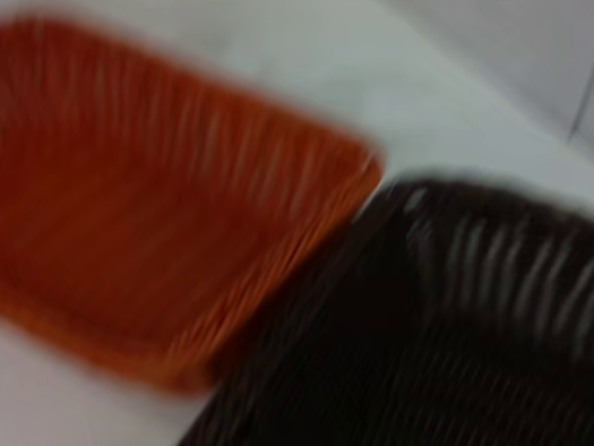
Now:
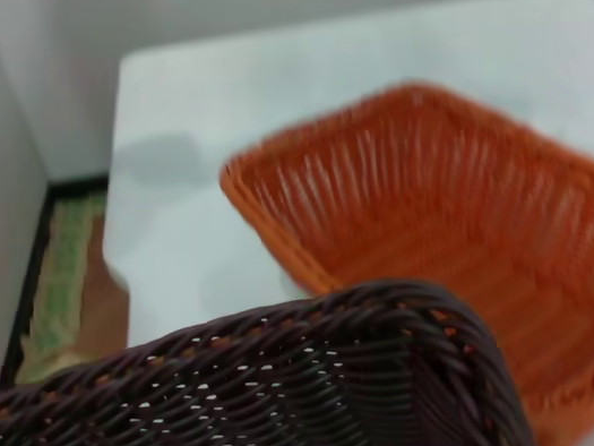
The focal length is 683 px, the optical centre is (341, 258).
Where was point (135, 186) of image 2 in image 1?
out of view
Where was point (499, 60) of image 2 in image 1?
out of view
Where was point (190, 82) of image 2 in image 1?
out of view
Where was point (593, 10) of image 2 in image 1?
out of view
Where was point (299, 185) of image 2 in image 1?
out of view
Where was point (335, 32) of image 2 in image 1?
out of view
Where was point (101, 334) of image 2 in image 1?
out of view
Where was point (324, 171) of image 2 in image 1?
out of view
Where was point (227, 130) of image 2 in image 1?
out of view
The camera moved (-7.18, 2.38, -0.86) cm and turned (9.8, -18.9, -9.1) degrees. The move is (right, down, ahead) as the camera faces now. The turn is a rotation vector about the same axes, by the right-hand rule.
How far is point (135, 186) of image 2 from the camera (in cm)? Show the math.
Match in image 1: out of view, so can't triangulate
Depth by eye ≈ 62.0 cm
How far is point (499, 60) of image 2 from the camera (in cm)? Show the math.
Match in image 1: out of view, so can't triangulate
Depth by eye ≈ 75.2 cm
